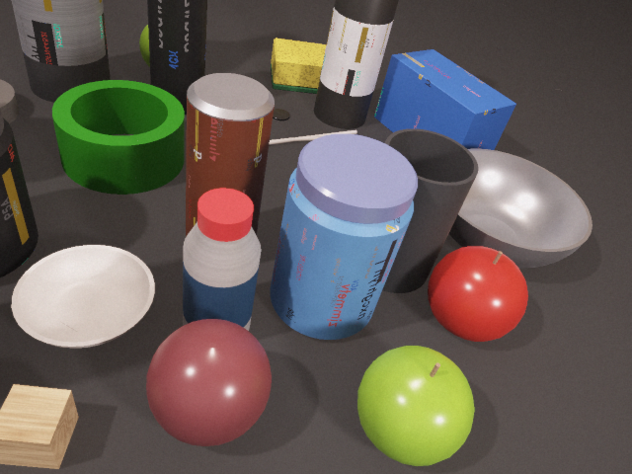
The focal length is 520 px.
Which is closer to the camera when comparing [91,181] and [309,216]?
[309,216]

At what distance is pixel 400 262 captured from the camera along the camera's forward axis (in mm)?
378

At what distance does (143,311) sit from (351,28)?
0.331m

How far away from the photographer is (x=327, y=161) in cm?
29.7

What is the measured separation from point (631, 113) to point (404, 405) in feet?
2.209

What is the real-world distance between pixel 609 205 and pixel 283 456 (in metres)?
0.445

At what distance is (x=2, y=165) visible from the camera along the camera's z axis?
0.303 meters

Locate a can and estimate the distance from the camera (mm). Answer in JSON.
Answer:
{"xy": [226, 139], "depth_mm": 307}

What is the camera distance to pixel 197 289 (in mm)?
301

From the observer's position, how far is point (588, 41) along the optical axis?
93.9 cm

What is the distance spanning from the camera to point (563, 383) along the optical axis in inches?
14.44

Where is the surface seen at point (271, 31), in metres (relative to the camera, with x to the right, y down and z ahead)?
(-0.063, -0.287, 0.723)

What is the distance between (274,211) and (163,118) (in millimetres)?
132

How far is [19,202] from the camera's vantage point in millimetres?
330

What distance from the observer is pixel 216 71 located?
0.610 metres

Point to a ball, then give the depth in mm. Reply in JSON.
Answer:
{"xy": [208, 382], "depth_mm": 251}

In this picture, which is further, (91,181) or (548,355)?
(91,181)

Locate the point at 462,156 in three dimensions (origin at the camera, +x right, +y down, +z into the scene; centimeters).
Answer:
(10.5, -5.7, 36.9)

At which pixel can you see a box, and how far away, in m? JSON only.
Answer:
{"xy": [441, 101], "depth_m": 0.509}

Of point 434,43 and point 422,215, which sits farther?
point 434,43
